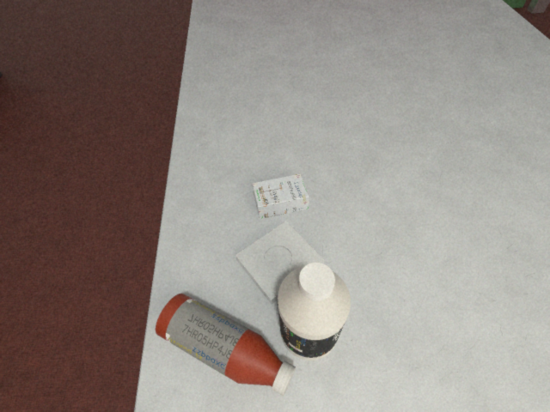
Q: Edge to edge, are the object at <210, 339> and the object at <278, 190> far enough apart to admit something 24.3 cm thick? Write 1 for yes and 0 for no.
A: 0
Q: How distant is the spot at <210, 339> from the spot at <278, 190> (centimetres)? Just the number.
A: 22.8
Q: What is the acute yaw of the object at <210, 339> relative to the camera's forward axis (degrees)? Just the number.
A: 60
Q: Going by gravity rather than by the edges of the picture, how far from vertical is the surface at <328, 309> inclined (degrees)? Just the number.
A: 37
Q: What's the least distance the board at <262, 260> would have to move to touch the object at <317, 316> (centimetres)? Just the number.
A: 1.8
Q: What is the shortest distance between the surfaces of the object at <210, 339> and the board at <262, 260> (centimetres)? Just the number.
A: 4.5
